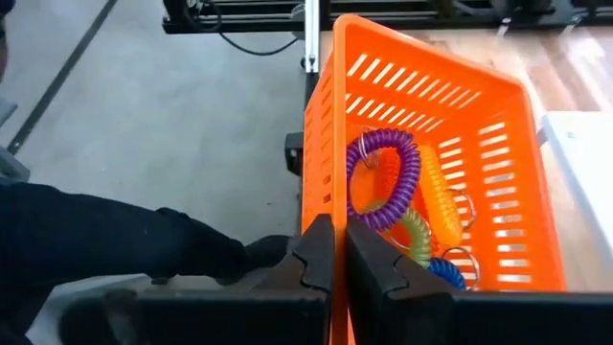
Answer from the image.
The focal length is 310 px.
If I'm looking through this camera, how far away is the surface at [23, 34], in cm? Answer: Roughly 208.8cm.
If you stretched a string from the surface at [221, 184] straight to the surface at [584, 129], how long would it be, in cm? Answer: Roughly 128.4cm.
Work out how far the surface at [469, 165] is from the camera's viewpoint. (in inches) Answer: Roughly 8.1in.
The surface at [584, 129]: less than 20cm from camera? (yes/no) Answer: No.
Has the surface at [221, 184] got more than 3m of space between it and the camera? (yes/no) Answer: No.
